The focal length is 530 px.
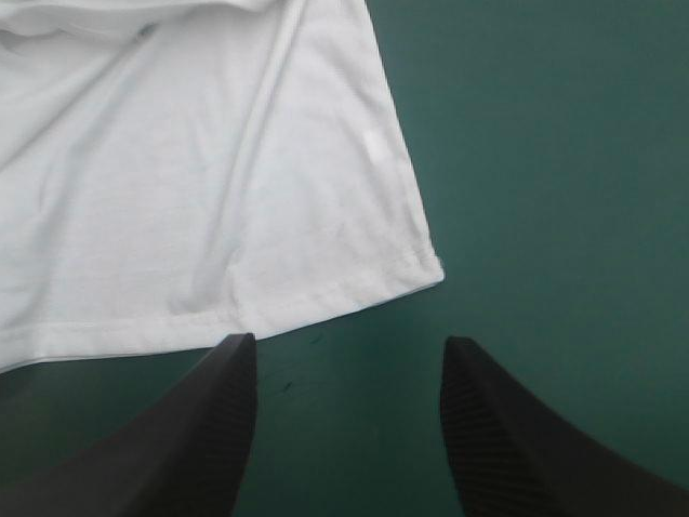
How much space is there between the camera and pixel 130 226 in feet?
1.077

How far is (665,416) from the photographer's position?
310mm

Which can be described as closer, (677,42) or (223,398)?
(223,398)

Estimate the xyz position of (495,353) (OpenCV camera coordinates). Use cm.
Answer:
(8.8, 5.5, 31.6)

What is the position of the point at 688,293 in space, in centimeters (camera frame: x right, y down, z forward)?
(20.0, 2.0, 31.6)

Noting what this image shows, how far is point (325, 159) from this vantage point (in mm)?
329

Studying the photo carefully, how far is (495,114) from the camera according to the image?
0.330 meters

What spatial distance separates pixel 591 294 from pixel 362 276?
134 mm

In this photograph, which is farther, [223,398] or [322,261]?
[322,261]

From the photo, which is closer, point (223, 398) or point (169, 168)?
point (223, 398)

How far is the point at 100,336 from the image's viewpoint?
32.3cm

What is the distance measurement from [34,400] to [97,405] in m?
0.038

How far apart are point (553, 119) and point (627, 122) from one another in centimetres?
4.5

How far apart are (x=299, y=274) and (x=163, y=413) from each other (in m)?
0.236

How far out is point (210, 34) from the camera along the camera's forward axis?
340 mm

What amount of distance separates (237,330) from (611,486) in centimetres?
27.0

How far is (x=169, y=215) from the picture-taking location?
1.077ft

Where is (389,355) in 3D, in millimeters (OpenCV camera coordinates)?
(27, 57, 318)

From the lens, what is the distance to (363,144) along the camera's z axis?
0.329m

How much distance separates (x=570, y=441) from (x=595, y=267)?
10.49 inches

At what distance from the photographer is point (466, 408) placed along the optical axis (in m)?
0.102
